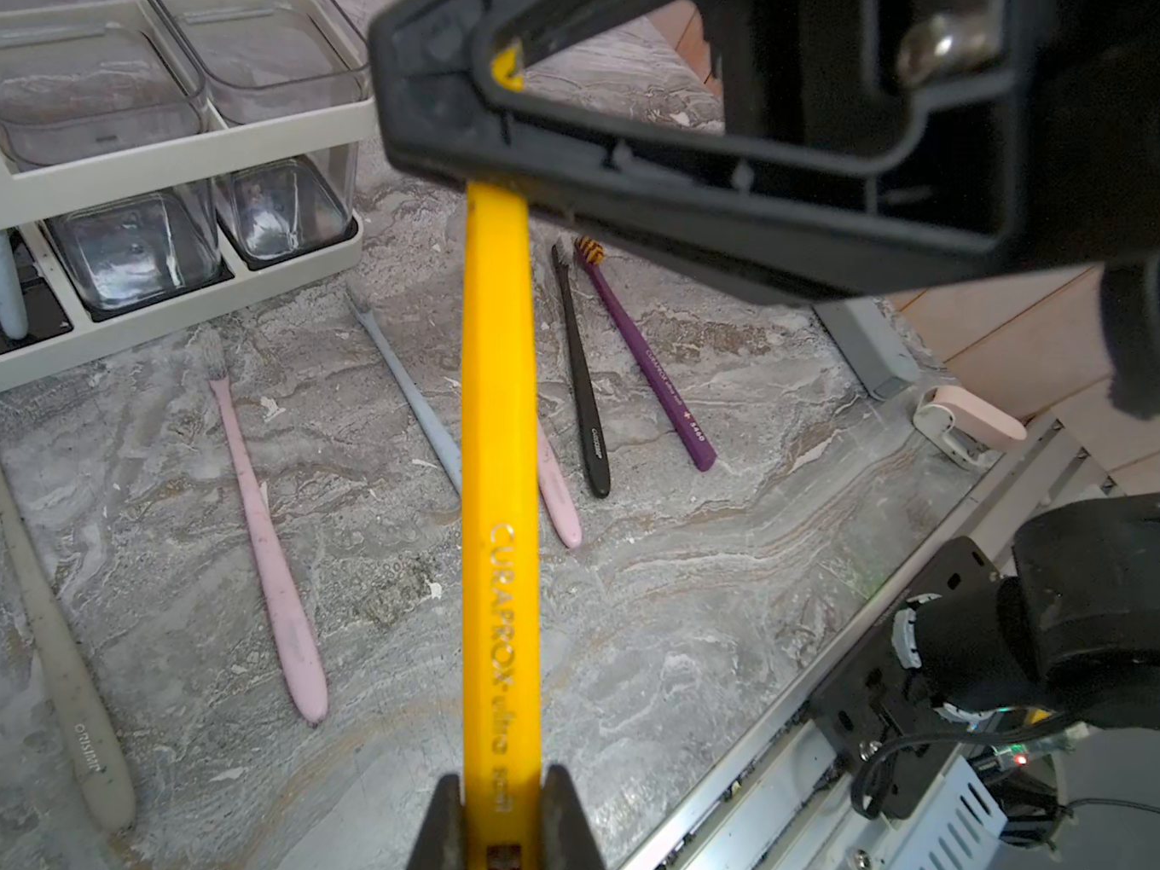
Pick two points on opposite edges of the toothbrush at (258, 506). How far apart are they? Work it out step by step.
Physical size ≈ 19.9 cm
Opposite edges: (209, 327), (317, 723)
Size in pixels = √((317 - 209)² + (723 - 327)²) = 410 px
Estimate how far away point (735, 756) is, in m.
0.298
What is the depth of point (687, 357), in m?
0.407
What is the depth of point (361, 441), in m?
0.306
